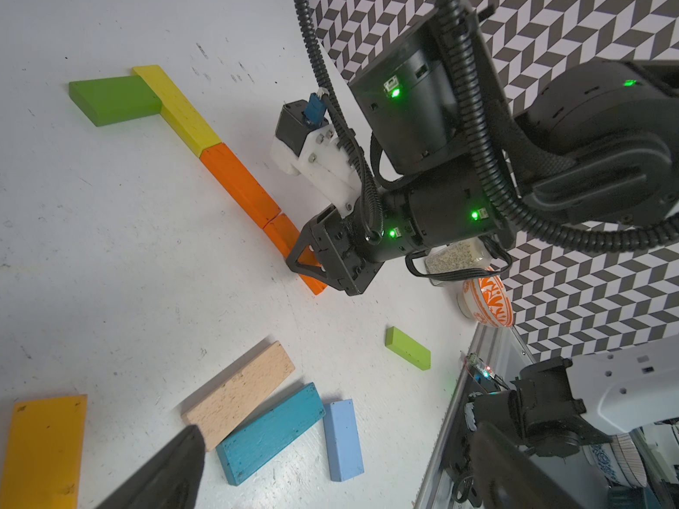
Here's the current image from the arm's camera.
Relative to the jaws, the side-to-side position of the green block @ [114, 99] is 177 mm left.
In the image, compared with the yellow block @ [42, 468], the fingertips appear higher.
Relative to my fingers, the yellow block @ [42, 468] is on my left.
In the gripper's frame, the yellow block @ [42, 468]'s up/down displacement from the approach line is 66 mm down.
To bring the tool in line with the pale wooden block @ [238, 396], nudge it left.
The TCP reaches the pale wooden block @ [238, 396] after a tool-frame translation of 65 mm left, 97 mm down and 94 mm forward.
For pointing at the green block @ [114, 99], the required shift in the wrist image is up.
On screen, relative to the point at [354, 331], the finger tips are lower.
